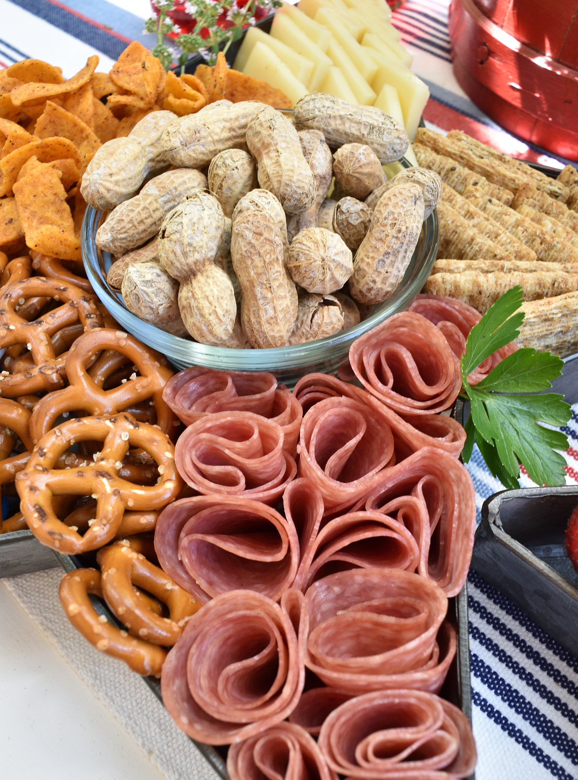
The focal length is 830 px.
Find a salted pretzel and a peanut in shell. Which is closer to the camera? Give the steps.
Salted pretzel: at (94, 479), depth: about 23.6 cm
Peanut in shell: at (387, 245), depth: about 27.2 cm
Comparison: 23.6 < 27.2
Closer: salted pretzel
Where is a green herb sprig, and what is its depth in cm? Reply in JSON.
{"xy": [513, 401], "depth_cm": 26.9}
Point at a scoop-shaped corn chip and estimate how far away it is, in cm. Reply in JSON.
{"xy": [46, 214], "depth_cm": 30.2}
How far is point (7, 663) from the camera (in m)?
0.265
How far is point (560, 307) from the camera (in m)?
0.293
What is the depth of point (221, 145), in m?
0.295
